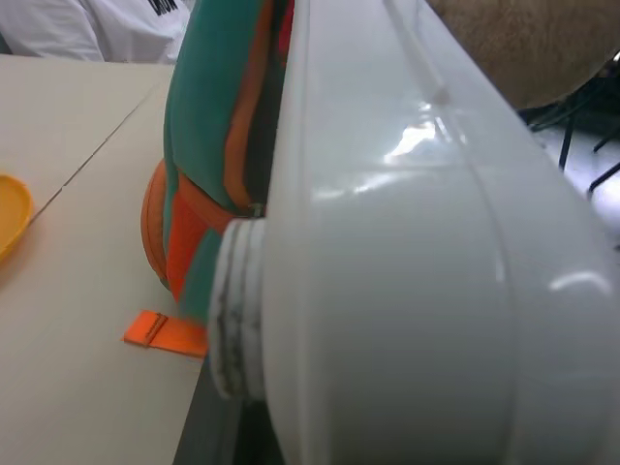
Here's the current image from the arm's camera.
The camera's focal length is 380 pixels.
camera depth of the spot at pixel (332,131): 0.07 m
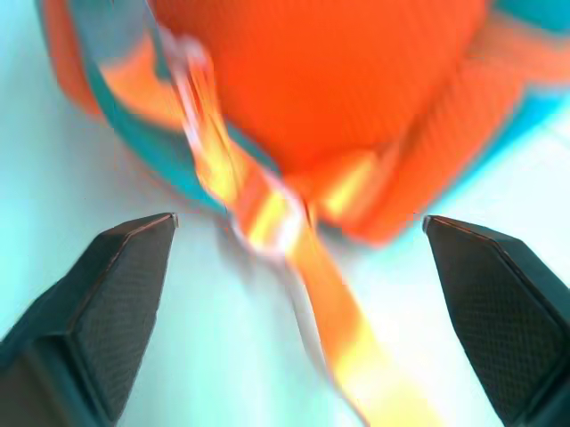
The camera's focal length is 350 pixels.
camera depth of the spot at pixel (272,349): 0.15 m
